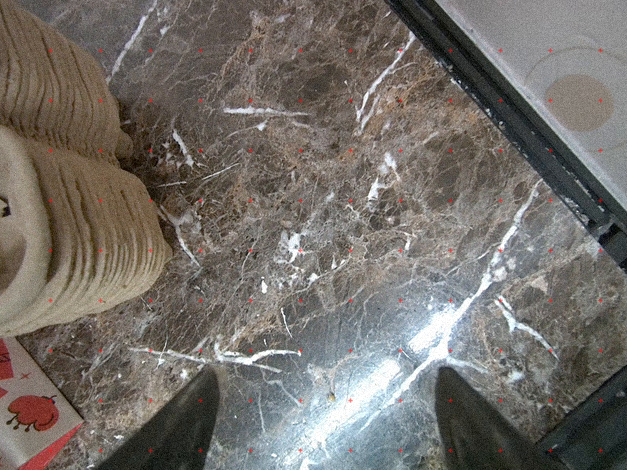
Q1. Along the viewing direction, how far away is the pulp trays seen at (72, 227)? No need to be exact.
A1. 16 cm

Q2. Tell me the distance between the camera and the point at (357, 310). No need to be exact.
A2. 24 cm

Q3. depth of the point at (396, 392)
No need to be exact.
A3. 24 cm

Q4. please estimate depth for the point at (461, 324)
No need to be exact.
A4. 23 cm

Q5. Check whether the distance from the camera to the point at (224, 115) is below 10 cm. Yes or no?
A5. no

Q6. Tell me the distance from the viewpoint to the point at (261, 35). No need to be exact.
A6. 26 cm

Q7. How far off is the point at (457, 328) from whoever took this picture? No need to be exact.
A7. 23 cm

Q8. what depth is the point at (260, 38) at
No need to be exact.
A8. 26 cm

